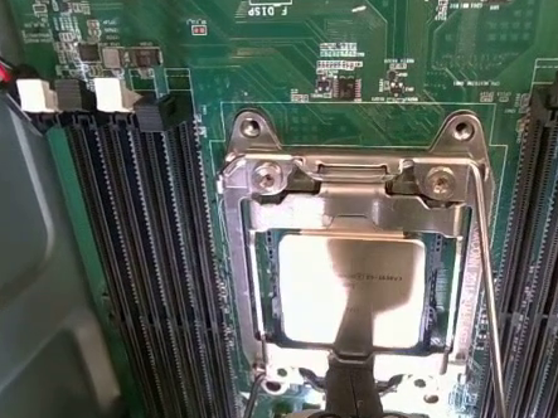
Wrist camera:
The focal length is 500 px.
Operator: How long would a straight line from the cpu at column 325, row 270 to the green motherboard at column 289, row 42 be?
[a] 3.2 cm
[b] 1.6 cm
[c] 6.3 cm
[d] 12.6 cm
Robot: c
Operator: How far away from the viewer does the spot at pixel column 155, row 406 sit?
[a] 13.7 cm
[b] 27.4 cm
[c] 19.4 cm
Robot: c
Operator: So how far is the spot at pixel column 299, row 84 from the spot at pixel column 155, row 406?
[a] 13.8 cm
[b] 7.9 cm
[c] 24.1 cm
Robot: a
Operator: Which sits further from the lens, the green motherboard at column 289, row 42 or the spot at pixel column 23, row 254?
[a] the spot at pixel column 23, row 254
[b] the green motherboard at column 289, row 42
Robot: a
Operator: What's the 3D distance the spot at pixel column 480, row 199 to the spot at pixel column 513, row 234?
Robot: 1.5 cm.
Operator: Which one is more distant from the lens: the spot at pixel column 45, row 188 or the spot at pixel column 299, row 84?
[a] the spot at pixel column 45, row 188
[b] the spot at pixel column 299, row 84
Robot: a
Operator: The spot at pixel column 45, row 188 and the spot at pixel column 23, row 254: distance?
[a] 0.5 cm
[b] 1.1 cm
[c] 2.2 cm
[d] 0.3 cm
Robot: c
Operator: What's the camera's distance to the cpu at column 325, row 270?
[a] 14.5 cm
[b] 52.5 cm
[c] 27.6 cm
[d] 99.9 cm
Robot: a
